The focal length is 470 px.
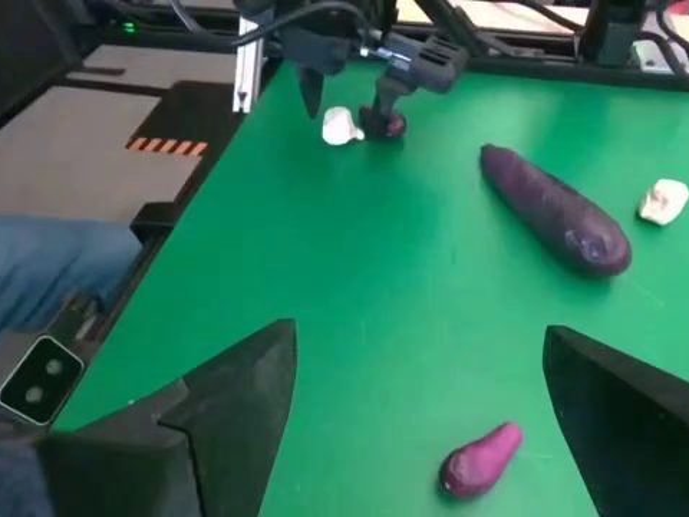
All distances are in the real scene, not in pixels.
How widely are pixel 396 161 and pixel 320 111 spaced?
11.3cm

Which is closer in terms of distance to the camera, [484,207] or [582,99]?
[484,207]

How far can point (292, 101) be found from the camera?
0.497 m

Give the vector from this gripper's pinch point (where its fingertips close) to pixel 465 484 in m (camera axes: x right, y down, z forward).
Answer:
(0.042, 0.096, 0.124)

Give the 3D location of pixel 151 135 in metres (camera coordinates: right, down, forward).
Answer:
(-0.806, -0.515, 2.020)

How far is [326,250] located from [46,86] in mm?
2640

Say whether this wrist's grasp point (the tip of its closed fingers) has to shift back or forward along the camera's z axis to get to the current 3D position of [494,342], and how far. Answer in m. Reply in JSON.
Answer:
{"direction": "forward", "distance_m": 0.193}

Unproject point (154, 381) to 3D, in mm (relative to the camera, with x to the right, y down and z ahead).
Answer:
(-120, 78, 306)

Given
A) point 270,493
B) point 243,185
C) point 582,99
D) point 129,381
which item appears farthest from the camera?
point 582,99

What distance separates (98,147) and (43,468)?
2244 millimetres

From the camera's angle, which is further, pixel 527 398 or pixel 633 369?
pixel 527 398

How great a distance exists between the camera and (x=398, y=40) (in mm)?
352

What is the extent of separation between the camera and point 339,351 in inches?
12.11

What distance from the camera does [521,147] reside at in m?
0.423

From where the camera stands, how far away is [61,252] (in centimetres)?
46.3

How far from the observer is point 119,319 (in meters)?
0.339

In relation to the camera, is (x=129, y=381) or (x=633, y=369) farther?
(x=129, y=381)

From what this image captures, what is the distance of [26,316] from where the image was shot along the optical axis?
1.500 feet

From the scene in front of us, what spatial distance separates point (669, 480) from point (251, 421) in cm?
6.5

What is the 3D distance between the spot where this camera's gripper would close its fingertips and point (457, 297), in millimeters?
226

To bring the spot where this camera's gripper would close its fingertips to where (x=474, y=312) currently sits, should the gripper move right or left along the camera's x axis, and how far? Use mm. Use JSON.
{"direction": "right", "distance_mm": 71}

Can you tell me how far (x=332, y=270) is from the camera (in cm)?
35.0

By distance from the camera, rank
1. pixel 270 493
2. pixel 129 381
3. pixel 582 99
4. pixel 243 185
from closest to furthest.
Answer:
pixel 270 493
pixel 129 381
pixel 243 185
pixel 582 99

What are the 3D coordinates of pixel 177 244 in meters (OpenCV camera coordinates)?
(-0.131, -0.011, 0.379)

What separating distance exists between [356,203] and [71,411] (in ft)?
0.807

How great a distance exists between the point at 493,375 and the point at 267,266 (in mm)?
180

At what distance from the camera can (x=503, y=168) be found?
0.375 metres
